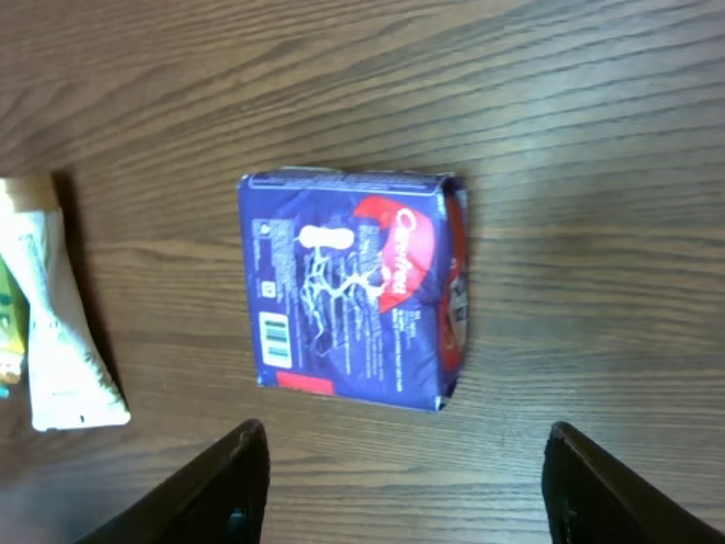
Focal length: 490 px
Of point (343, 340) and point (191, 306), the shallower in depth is point (343, 340).
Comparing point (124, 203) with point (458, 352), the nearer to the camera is point (458, 352).
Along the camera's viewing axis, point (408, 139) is 11.2 inches out.
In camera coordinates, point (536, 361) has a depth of 11.2 inches.
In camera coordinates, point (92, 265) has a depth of 16.0 inches.
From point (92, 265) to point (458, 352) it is 11.9 inches.
